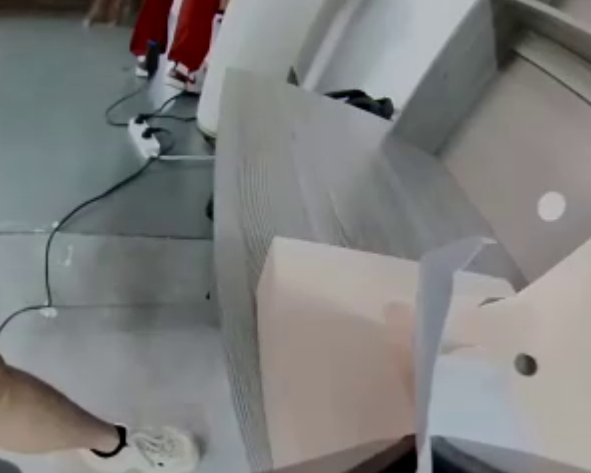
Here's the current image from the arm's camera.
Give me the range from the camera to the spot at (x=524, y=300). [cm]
about 27.2 centimeters
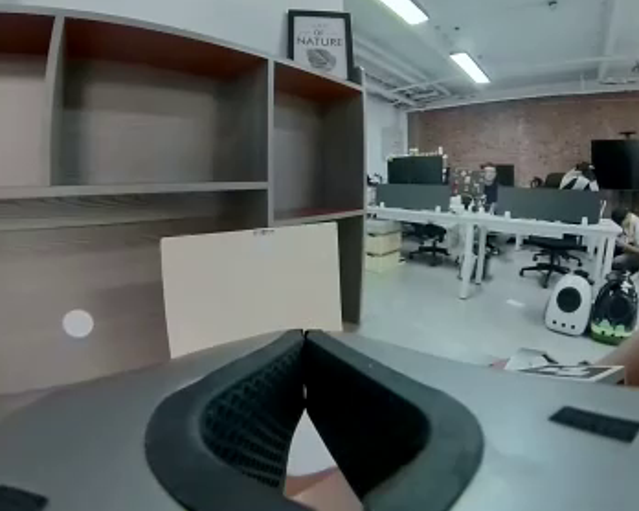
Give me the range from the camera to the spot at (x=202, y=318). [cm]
about 39.4 centimeters
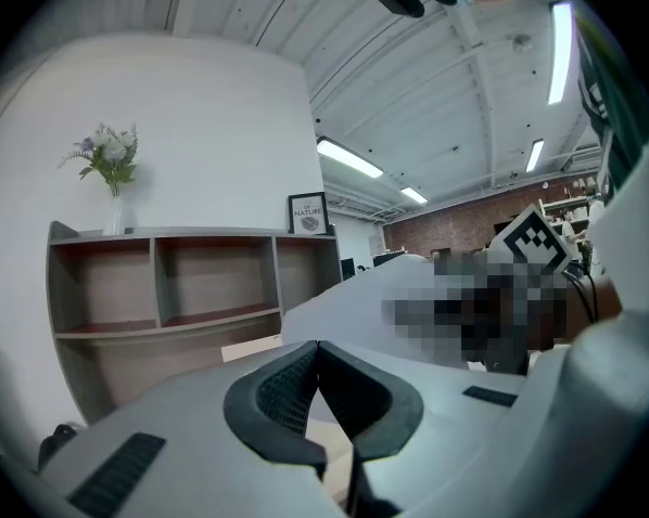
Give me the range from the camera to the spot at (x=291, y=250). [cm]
about 64.0 centimeters
